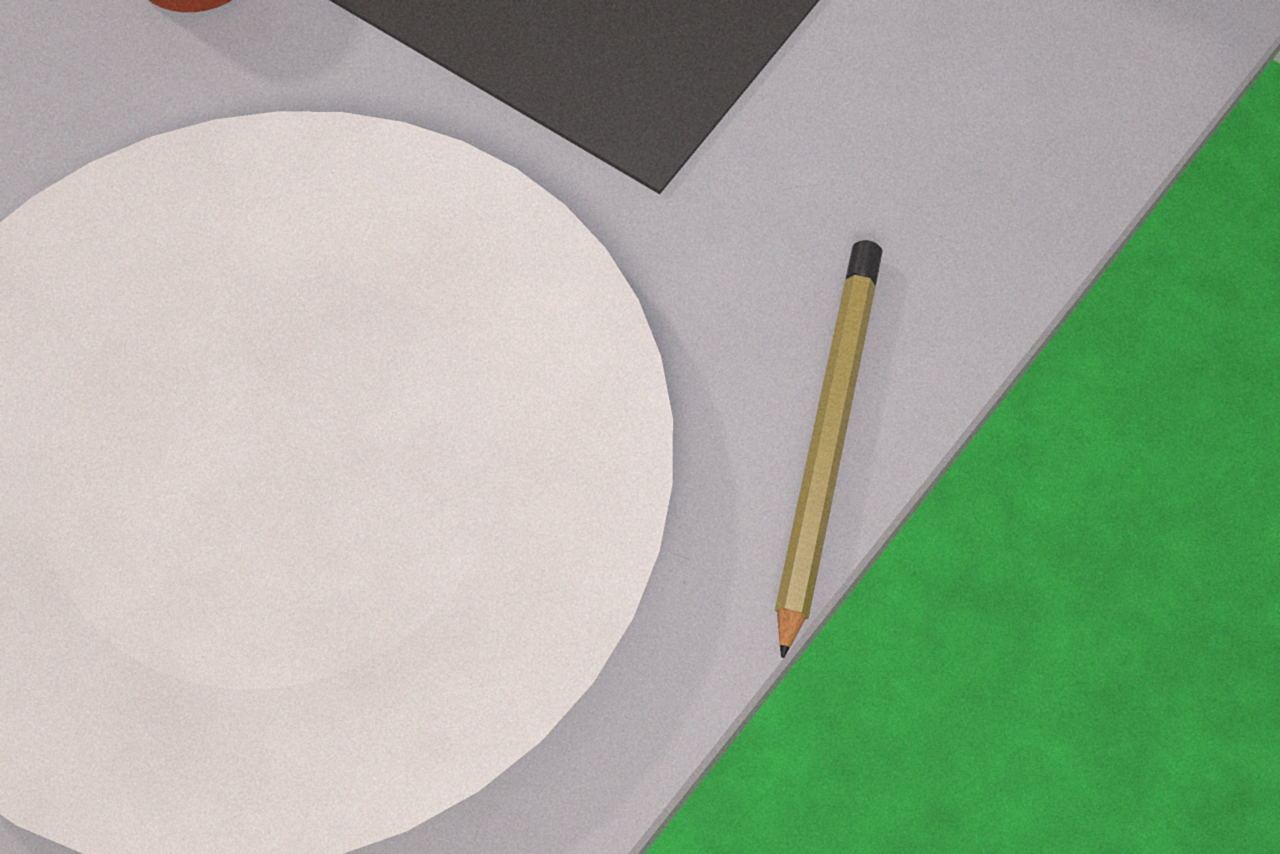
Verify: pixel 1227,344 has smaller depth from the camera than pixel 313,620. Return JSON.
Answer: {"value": false}
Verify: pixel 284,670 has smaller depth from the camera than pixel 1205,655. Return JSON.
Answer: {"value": true}
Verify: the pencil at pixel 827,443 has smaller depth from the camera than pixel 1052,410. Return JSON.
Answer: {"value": true}
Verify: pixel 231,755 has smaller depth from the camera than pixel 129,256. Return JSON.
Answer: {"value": true}
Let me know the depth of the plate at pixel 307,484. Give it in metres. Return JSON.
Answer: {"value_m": 0.434}
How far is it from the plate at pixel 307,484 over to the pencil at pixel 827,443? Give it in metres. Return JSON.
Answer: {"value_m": 0.167}
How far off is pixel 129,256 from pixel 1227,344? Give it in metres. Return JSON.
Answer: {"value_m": 1.314}
